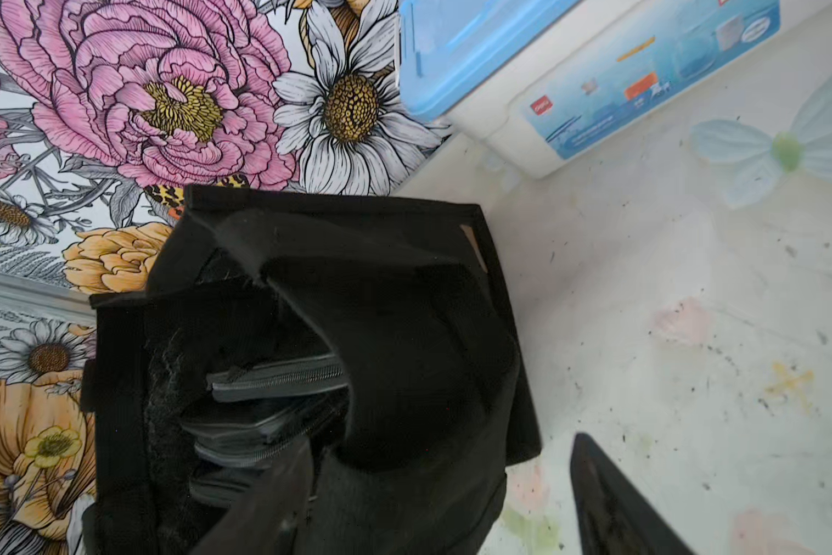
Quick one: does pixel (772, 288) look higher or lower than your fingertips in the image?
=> Higher.
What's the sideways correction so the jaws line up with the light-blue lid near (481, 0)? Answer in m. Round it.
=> 0.03 meters right.
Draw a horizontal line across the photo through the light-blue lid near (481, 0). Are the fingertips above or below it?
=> Below.
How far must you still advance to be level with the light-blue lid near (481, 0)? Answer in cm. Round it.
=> 28 centimeters.
